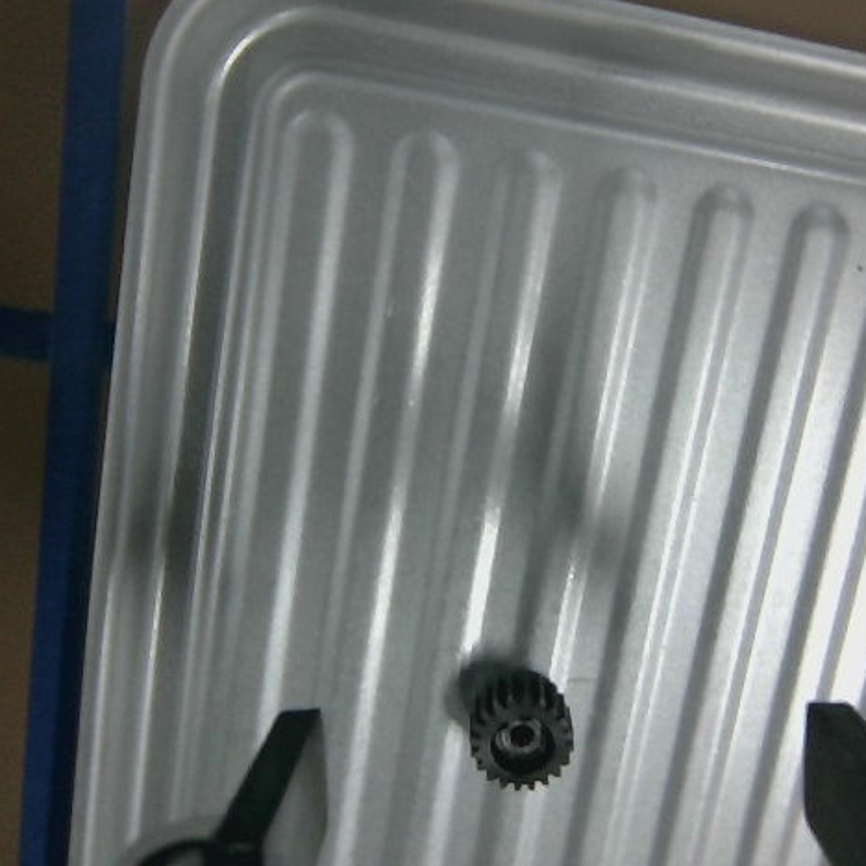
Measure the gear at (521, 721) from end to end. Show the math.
True span ~ 2.2 cm
Endpoints: (521, 670), (521, 785)
Span in pixels = 785 - 670 = 115 px
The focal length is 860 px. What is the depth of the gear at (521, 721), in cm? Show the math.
Depth = focal length * true span / span in pixels = 860 * 2.2 / 115 = 16.5 cm
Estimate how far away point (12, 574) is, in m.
0.17
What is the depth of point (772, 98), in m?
0.17
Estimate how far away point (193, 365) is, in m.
0.17
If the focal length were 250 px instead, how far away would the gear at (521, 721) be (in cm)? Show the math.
Depth = focal length * true span / span in pixels = 250 * 2.2 / 115 = 4.8 cm
